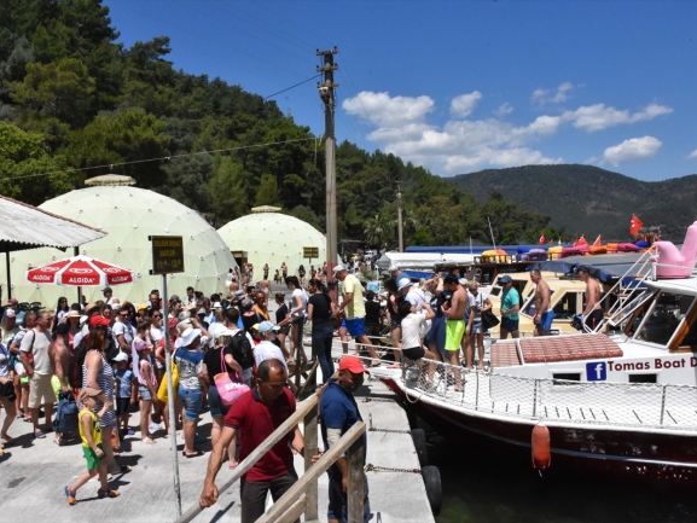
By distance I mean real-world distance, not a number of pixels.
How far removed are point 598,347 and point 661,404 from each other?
1.28 m

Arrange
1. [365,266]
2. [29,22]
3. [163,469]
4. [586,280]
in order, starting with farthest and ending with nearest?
[29,22]
[365,266]
[586,280]
[163,469]

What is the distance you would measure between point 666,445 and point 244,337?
5579mm

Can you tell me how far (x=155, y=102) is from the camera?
6772 centimetres

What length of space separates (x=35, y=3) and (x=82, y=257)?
60387mm

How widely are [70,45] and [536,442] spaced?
61.4 metres

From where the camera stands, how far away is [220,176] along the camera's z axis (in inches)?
2512

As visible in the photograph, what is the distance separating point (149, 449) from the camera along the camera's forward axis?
7.99 meters

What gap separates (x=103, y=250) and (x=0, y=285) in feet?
14.6

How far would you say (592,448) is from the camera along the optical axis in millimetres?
8415

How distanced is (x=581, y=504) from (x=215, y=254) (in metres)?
23.3

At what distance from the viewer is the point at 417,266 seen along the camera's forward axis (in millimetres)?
30253

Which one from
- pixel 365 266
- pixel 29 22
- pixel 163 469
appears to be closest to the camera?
pixel 163 469

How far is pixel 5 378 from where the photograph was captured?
7.57 m

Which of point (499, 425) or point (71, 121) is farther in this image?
point (71, 121)

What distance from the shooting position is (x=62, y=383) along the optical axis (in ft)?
24.9

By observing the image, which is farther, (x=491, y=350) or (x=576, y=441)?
(x=491, y=350)

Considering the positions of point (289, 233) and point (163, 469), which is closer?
point (163, 469)

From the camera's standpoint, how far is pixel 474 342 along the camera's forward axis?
10770 millimetres

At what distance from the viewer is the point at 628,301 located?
11.4 m

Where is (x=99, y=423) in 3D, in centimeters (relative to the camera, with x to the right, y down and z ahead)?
(-255, 166, 639)

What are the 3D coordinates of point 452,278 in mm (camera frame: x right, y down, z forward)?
(1522, 248, 9270)

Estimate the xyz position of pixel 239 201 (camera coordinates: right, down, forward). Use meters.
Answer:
(-11.31, -6.28, 65.10)
